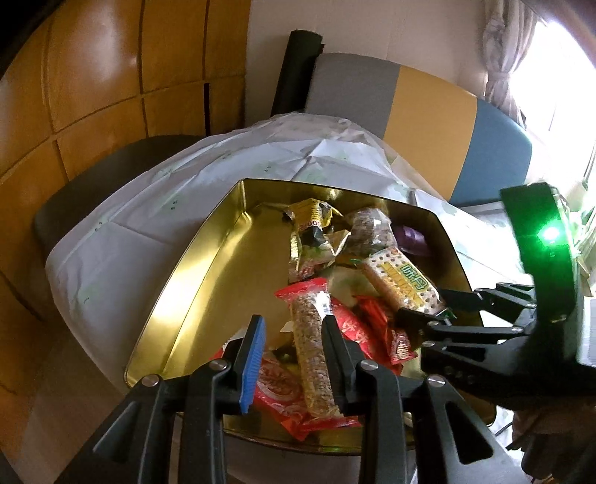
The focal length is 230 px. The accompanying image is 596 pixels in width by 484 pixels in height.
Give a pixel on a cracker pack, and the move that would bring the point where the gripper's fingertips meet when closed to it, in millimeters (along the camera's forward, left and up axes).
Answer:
(402,277), offset (65, -104, 18)

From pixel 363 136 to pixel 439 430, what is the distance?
885 millimetres

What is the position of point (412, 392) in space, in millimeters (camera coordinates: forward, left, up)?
(62, -42, -46)

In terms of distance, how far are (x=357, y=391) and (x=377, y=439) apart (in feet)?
0.080

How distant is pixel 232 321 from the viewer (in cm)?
20.0

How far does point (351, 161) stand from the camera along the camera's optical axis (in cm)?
50.8

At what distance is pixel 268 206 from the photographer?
1.018 feet

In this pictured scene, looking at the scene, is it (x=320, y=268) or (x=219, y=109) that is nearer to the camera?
(x=320, y=268)

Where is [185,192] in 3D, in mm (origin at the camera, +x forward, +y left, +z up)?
(343, 179, 114)

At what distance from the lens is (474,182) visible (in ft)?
2.389

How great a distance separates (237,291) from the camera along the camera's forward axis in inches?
8.78

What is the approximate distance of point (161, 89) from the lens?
62.2 centimetres

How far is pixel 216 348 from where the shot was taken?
0.180 meters

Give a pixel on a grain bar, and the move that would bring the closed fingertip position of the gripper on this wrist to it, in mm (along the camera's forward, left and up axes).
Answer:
[311, 353], offset (11, -13, -27)

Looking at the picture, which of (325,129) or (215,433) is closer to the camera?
(215,433)

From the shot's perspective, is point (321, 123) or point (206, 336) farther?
point (321, 123)

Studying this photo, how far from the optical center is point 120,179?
1.333 ft

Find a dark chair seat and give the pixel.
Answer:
(93, 185)

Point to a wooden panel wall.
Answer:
(93,93)

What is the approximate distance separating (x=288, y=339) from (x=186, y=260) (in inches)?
4.36

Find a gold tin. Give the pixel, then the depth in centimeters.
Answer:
[194,282], 20.9 centimeters

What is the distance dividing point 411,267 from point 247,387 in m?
0.192
